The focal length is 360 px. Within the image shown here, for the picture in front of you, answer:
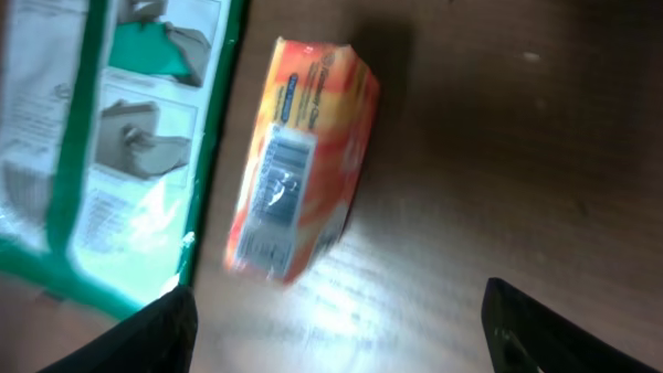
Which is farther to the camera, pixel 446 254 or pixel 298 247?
pixel 446 254

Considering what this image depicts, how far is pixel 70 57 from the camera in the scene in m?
0.177

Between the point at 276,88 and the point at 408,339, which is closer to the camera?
the point at 276,88

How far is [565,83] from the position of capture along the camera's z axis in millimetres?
131

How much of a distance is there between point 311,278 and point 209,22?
0.123m

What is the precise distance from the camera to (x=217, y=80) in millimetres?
159

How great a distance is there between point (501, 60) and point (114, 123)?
0.172 metres

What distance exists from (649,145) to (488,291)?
0.090m

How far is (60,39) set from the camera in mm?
179

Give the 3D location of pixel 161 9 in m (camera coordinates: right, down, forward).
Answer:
(-0.075, -0.079, 0.157)

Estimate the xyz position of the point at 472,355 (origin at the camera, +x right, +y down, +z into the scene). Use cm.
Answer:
(5.9, 7.1, 14.9)

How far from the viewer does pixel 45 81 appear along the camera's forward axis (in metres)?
0.182

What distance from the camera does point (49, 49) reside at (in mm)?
181

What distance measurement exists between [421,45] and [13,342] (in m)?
0.295

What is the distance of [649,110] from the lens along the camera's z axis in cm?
12.4

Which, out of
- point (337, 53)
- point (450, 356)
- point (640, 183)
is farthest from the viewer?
point (450, 356)

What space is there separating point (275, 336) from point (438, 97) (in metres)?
0.132

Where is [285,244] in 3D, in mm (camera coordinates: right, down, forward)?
(-14, 18, 110)

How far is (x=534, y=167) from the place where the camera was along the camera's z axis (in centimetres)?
13.6

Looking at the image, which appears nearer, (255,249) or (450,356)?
(255,249)

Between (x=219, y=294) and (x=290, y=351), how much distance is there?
0.045m

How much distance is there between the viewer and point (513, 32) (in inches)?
5.27

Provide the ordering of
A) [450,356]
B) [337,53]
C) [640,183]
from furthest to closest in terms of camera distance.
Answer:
[450,356]
[640,183]
[337,53]
